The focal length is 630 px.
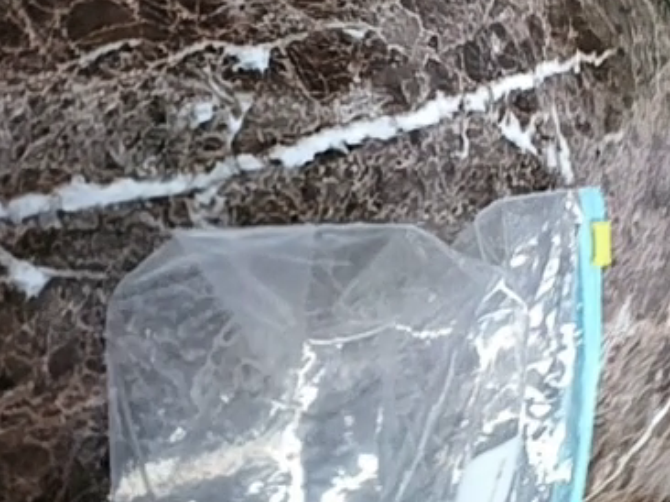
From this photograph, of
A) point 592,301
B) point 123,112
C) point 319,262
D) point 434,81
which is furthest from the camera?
point 592,301

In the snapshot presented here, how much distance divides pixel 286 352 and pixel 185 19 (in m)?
0.080

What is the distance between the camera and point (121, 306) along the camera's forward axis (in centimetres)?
12.4

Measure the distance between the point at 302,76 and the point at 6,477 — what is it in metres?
0.113

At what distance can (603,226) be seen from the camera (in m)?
0.197

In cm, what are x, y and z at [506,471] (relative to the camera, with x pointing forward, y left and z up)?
(18.6, -5.5, -6.8)

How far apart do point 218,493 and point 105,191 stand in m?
0.072

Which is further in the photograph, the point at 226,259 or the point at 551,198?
the point at 551,198

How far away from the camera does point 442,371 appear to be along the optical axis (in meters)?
0.170

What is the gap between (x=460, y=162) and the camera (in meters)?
0.182

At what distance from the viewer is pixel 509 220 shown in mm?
187

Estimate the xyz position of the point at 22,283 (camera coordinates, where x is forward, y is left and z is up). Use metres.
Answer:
(0.111, 0.060, -0.006)

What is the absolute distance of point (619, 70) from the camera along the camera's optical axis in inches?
9.52

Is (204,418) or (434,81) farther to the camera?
(434,81)

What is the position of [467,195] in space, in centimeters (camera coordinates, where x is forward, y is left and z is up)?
(18.3, -3.9, 1.7)

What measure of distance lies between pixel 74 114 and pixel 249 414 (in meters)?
0.077

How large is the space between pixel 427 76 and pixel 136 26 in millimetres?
84

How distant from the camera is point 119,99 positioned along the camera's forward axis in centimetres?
12.3

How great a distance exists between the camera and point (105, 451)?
0.121 metres

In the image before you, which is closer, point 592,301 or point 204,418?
point 204,418

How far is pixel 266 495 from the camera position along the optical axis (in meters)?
0.142

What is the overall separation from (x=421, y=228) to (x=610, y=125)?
4.62 inches

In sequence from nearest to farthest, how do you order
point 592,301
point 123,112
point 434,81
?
point 123,112
point 434,81
point 592,301
